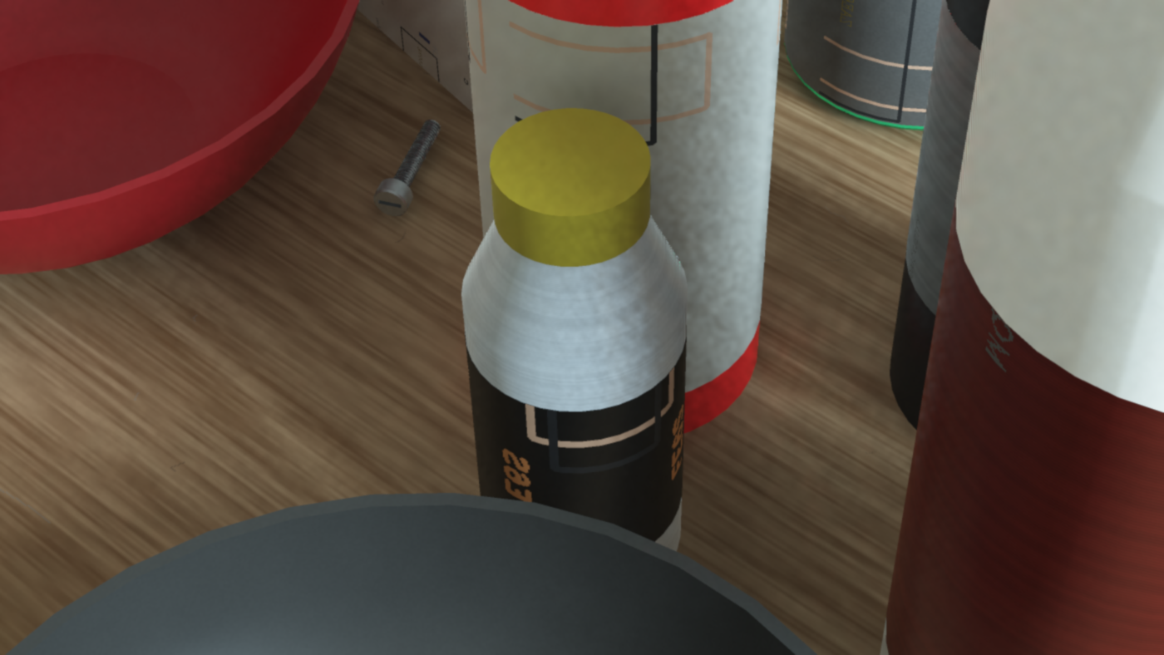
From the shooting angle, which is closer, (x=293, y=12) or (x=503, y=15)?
(x=503, y=15)

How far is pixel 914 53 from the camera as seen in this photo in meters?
0.506

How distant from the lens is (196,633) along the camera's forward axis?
0.374 metres

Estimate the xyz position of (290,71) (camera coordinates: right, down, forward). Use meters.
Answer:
(-0.079, -0.069, 0.521)

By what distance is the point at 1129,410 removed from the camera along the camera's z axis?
266mm

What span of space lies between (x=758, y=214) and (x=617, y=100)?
0.200 feet

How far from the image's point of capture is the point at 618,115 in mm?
381

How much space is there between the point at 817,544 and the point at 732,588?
8.2 cm

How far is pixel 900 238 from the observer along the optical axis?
50.1 cm

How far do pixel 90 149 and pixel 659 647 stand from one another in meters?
0.241

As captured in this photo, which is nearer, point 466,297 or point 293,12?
point 466,297

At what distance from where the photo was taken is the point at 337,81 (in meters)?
0.549

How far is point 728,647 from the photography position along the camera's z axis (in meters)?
0.362

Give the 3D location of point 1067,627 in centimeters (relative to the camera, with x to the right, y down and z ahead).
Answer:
(7.7, 4.8, 30.5)

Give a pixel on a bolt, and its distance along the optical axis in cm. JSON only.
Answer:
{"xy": [397, 188], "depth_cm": 50.5}

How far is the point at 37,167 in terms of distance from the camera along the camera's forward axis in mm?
521

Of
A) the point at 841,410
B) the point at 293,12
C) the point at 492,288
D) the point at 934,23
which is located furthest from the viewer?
the point at 293,12

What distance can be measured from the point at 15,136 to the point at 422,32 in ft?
0.381
